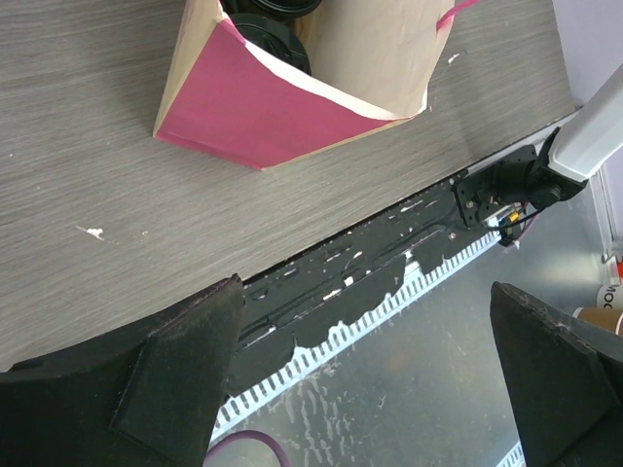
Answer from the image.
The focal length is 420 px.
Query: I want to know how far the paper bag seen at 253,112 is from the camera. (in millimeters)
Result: 254 millimetres
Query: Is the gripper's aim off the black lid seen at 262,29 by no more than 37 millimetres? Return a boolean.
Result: false
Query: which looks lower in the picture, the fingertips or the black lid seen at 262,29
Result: the fingertips
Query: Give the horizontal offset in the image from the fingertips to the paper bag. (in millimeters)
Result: 69 millimetres left
